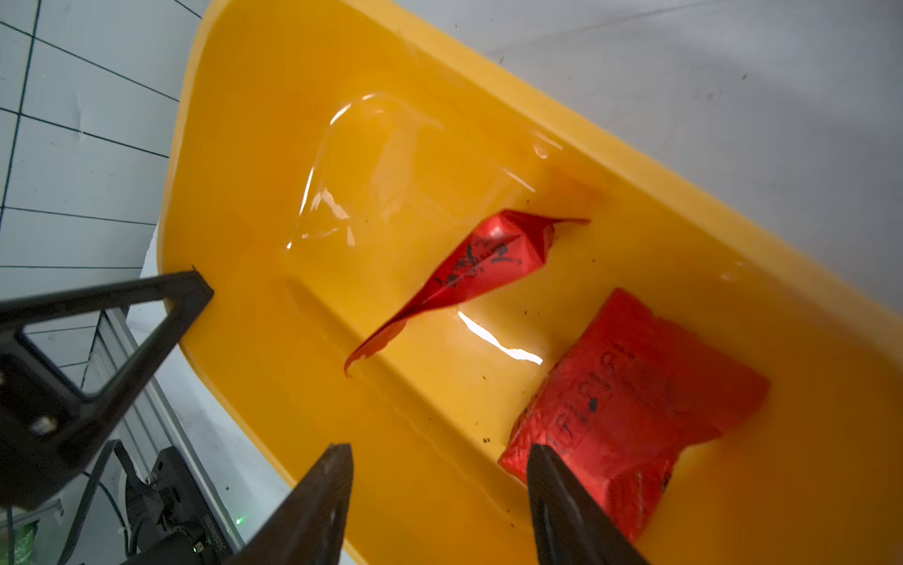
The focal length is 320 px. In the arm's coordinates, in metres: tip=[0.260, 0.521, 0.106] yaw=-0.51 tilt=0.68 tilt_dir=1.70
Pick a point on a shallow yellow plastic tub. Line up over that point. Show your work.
Shallow yellow plastic tub: pixel (355, 138)
Spot straight below the gripper: (509, 397)
Error right in the picture ≈ -0.074 m
Error up in the picture ≈ 0.129 m
Picture right, in the arm's axes = (cos(yaw), sin(yaw)) = (cos(-0.51), sin(-0.51)) = (0.873, -0.488)
Picture up, in the arm's axes = (-sin(yaw), cos(yaw)) = (0.488, 0.873)
Move = error right × picture right + error up × picture up = -0.074 × (0.873, -0.488) + 0.129 × (0.488, 0.873) = (-0.002, 0.149) m
New position = tip + move = (0.260, 0.521) + (-0.002, 0.149) = (0.258, 0.670) m
Distance to move = √((-0.002)² + 0.149²) = 0.149 m
Lined up before moving (within 0.02 m)? 0.149 ≥ 0.02, so no
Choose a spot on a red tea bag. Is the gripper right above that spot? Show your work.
Red tea bag: pixel (641, 393)
Spot straight below the gripper: (509, 397)
Error right in the picture ≈ 0.056 m
Error up in the picture ≈ 0.015 m
Picture right, in the arm's axes = (cos(yaw), sin(yaw)) = (cos(-0.51), sin(-0.51)) = (0.873, -0.488)
Picture up, in the arm's axes = (-sin(yaw), cos(yaw)) = (0.488, 0.873)
Move = error right × picture right + error up × picture up = 0.056 × (0.873, -0.488) + 0.015 × (0.488, 0.873) = (0.056, -0.014) m
New position = tip + move = (0.260, 0.521) + (0.056, -0.014) = (0.316, 0.507) m
Distance to move = √(0.056² + (-0.014)²) = 0.058 m
Lined up (within 0.02 m)? 0.058 ≥ 0.02, so no
